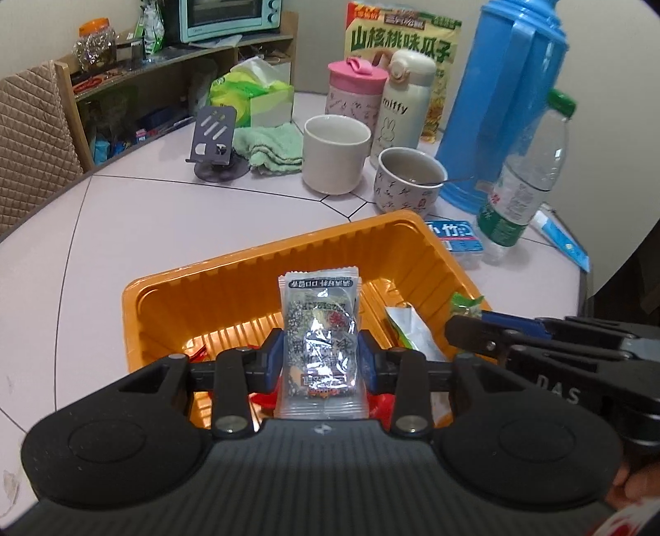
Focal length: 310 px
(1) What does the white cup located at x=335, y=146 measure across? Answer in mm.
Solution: Roughly 77 millimetres
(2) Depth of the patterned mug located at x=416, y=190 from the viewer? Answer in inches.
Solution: Roughly 12.8 inches
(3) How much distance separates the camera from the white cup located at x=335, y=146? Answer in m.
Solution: Roughly 0.333 metres
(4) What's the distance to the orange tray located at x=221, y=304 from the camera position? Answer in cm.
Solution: Roughly 24.9 centimetres
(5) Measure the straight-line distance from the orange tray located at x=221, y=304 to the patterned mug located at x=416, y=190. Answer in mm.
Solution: Roughly 234 millimetres
